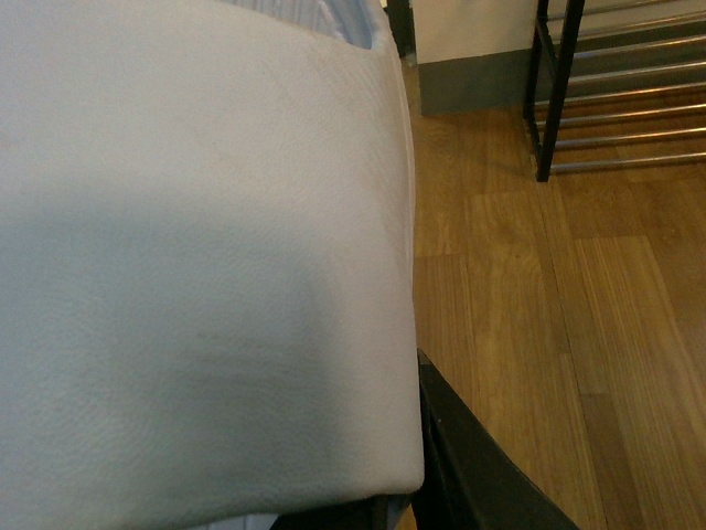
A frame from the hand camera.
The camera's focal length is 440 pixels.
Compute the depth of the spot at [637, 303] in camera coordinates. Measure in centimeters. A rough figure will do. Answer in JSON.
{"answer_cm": 58}
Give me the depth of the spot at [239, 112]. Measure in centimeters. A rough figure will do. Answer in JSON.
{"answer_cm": 6}
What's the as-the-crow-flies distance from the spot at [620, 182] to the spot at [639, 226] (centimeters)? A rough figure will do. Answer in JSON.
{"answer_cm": 9}
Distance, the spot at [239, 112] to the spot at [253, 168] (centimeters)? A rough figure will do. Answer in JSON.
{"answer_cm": 1}
